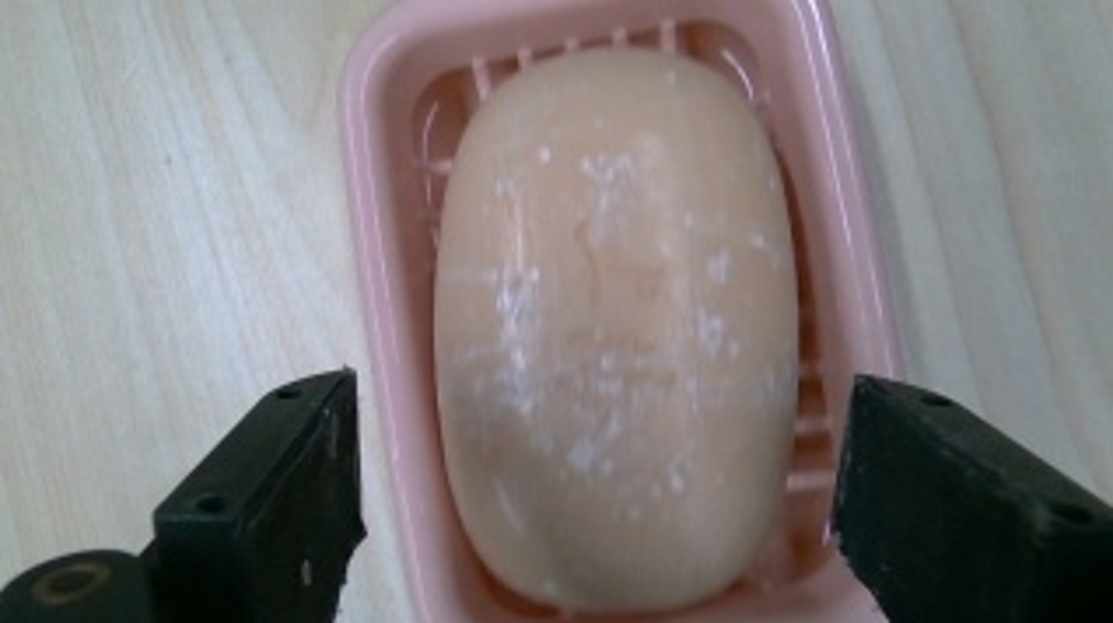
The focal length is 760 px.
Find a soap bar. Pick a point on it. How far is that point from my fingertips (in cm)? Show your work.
Where the fingertips would meet: pixel (583, 407), depth ≈ 11.2 cm
Soap bar: pixel (614, 313), depth ≈ 11.4 cm
Forward = object depth - fingertip depth = 11.4 - 11.2 = 0.2 cm
Right of the fingertips ≈ 0.5 cm
Down from the fingertips ≈ -1.4 cm
Total distance = √(forward² + right² + down²) = √(0.2² + 0.5² + (-1.4)²) = 1.5 cm
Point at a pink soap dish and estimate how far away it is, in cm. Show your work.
Location: (719, 5)
Edge pixels: (375, 356), (881, 281)
Size in the image = √((881 - 375)² + (356 - 281)²) = 512 px
Actual size ≈ 8.4 cm
Depth = focal length × actual size / size in the image = 760 × 8.4 / 512 = 12.5 cm
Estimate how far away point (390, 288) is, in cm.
12.9
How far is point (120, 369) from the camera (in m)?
0.169
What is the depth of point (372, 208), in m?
0.130
